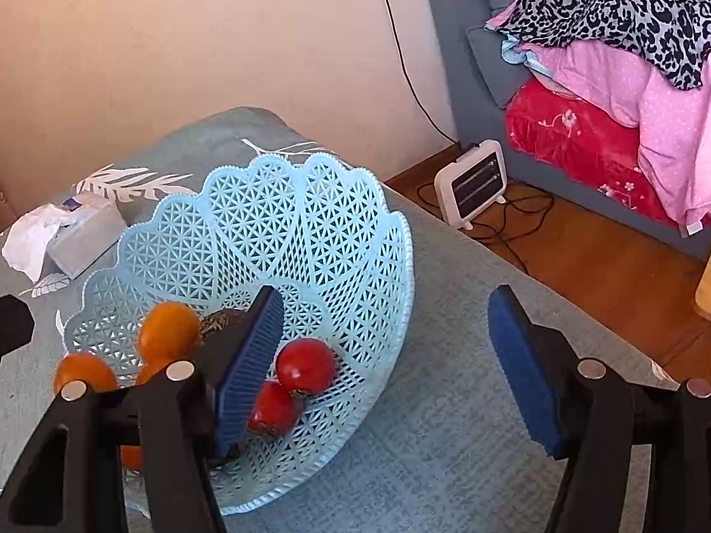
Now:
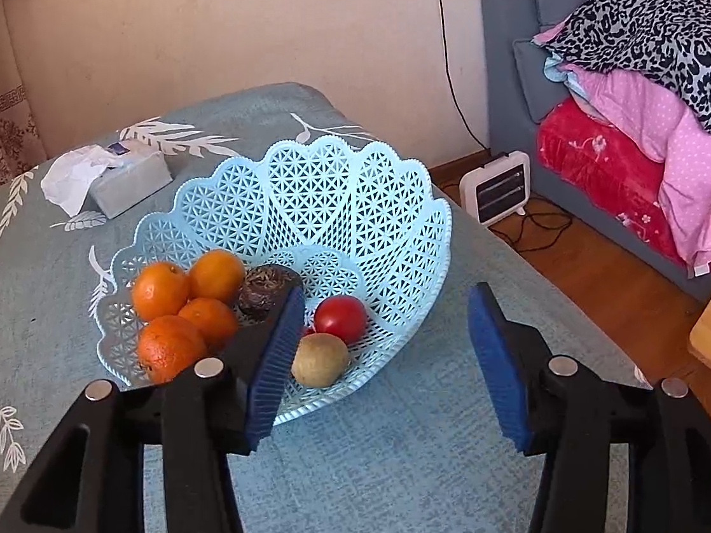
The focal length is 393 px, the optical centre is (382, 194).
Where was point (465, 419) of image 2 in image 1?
[463, 463]
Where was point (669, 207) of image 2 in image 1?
[650, 170]
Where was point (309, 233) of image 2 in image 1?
[263, 265]
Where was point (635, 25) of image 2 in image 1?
out of view
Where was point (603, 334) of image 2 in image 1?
[610, 334]
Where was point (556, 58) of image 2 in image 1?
[512, 40]
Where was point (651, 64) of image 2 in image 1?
[609, 30]
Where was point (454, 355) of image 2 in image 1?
[441, 389]
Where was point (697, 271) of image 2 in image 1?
[690, 229]
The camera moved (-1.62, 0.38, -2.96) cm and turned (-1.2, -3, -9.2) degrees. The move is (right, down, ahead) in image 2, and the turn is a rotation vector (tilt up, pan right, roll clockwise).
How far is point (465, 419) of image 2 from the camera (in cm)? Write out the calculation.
Same point in image 1: (463, 463)
Lens distortion: too large to triangulate
Estimated depth ≈ 15.3 cm
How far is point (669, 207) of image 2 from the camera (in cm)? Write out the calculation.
Same point in image 1: (650, 170)
Lens distortion: too large to triangulate
Estimated depth ≈ 89.4 cm
